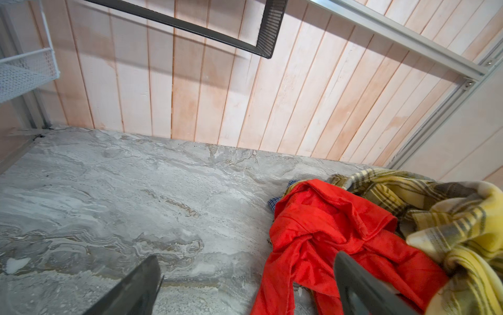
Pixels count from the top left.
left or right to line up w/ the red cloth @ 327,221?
Right, I think.
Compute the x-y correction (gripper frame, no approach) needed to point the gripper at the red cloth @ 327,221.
Shift 11.8 centimeters to the right and 9.6 centimeters down.
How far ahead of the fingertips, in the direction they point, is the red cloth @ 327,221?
Close to 12.7 centimeters.
